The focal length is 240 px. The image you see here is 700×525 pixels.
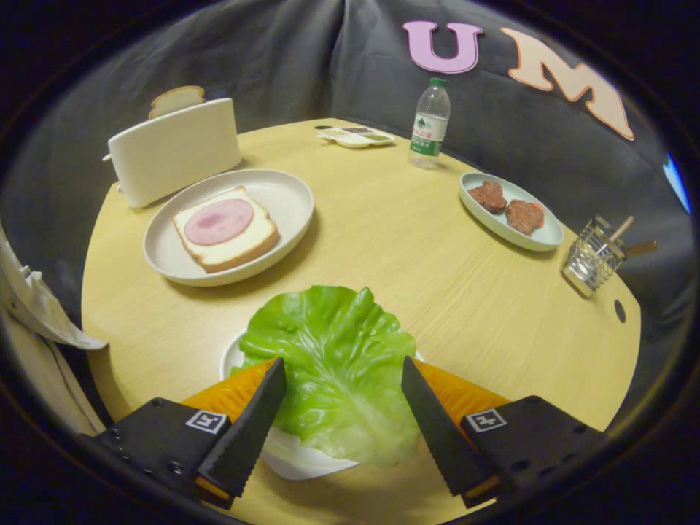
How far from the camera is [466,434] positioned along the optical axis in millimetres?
57

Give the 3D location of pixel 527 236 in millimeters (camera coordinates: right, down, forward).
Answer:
(232, -42, 249)

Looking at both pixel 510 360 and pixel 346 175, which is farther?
pixel 346 175

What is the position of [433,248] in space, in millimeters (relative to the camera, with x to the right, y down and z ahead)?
(95, -19, 261)

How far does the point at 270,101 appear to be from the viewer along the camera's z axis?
0.698m

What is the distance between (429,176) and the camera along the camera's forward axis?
1.318ft

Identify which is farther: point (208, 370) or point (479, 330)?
point (479, 330)

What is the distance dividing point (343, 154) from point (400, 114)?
40.0 cm

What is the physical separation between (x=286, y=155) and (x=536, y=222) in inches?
19.05

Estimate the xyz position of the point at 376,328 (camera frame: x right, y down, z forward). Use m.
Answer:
(0.018, 0.051, 0.155)

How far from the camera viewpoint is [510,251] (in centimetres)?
27.3

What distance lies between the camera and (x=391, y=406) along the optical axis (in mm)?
117

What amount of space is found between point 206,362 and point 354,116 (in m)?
0.966

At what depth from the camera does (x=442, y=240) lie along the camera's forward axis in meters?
0.273

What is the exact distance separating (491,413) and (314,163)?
1.496 ft

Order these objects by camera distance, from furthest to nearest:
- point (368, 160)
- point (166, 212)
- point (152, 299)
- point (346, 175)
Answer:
1. point (368, 160)
2. point (346, 175)
3. point (166, 212)
4. point (152, 299)

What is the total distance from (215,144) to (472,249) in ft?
1.406

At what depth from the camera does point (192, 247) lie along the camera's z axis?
208 millimetres

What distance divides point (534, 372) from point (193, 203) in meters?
0.464

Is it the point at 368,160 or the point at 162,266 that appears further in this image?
the point at 368,160

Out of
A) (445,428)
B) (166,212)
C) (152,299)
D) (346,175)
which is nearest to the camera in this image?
(445,428)

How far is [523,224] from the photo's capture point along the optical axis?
28.9cm

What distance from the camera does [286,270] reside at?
0.733ft
